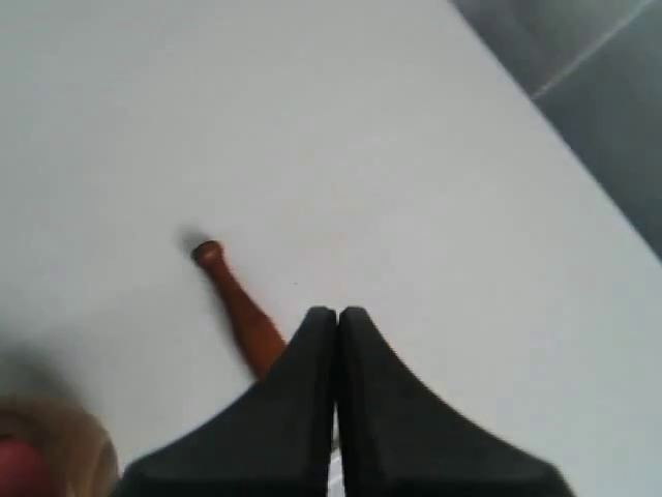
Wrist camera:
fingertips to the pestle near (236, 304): 0.273m
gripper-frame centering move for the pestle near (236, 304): left 0.069m, down 0.114m
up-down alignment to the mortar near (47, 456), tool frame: down 0.113m
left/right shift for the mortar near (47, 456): left 0.135m
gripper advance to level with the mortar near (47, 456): 0.092m
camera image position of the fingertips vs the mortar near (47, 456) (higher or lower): higher
